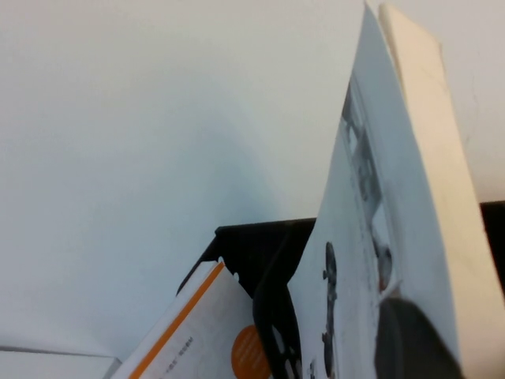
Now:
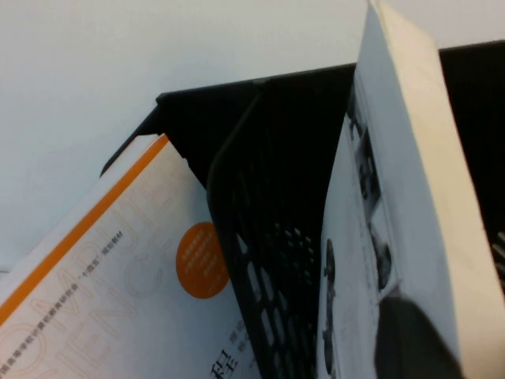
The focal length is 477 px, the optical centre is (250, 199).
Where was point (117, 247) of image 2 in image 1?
[189, 349]
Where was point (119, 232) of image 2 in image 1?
[190, 338]
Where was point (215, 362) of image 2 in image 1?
out of view
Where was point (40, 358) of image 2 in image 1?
out of view
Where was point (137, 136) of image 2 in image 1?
[201, 262]
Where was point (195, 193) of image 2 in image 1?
[244, 303]
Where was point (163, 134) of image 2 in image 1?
[220, 260]
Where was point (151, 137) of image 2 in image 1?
[212, 263]
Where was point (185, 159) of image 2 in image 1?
[237, 274]
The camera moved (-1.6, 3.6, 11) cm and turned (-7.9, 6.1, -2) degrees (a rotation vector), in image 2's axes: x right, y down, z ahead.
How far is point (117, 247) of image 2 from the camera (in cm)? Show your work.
Same point in image 1: (189, 349)
Lens distortion: small
Without the rotation = (189, 349) rotated by (7.9, -6.1, 2) degrees = (135, 278)
Shift in y = 278 - 247 = 31 px
Pixels from centre = 278 - 199 = 79 px
Depth = (focal length * move down - pixels from centre * move ahead) / shift = (477 * 3.6 - 79 * 11) / 31 = (1717.2 - 869) / 31 = 848.2 / 31 = 27.4 cm
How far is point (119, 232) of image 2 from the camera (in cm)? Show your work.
Same point in image 1: (190, 338)
Lens distortion: small
Without the rotation = (190, 338) rotated by (7.9, -6.1, 2) degrees = (136, 268)
Shift in y = 268 - 232 = 36 px
Pixels from centre = 268 - 199 = 69 px
Depth = (focal length * move down - pixels from centre * move ahead) / shift = (477 * 3.6 - 69 * 11) / 36 = (1717.2 - 759) / 36 = 958.2 / 36 = 26.6 cm
